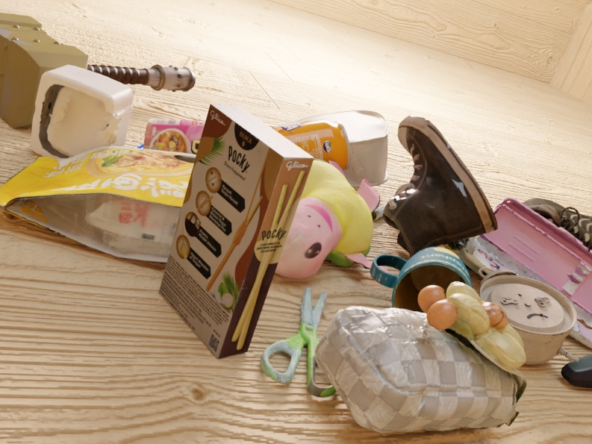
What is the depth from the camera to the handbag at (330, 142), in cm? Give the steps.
Edges: (273, 129), (388, 129)
Real span across the view ≈ 17.7 cm
Apparent span = 388 - 273 = 115 px
Focal length ≈ 690 px
Depth = focal length · real span / apparent span = 690 · 17.7 / 115 = 106.2 cm
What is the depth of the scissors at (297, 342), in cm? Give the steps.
Edges: (307, 287), (317, 396)
Real span across the view ≈ 10.3 cm
Apparent span = √((317 - 307)² + (396 - 287)²) = 109 px
Depth = focal length · real span / apparent span = 690 · 10.3 / 109 = 65.2 cm
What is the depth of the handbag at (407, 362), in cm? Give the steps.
Edges: (319, 369), (522, 377)
Real span across the view ≈ 16.8 cm
Apparent span = √((522 - 319)² + (377 - 369)²) = 203 px
Depth = focal length · real span / apparent span = 690 · 16.8 / 203 = 57.1 cm
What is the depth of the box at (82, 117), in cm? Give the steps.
Edges: (34, 111), (131, 111)
Real span across the view ≈ 11.3 cm
Apparent span = 131 - 34 = 97 px
Depth = focal length · real span / apparent span = 690 · 11.3 / 97 = 80.4 cm
